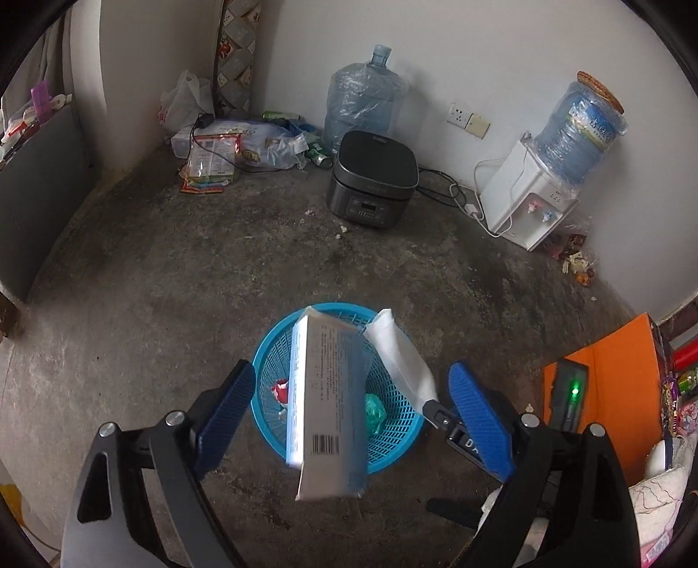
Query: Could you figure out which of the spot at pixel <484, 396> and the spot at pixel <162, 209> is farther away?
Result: The spot at pixel <162, 209> is further away.
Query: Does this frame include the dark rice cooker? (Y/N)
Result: Y
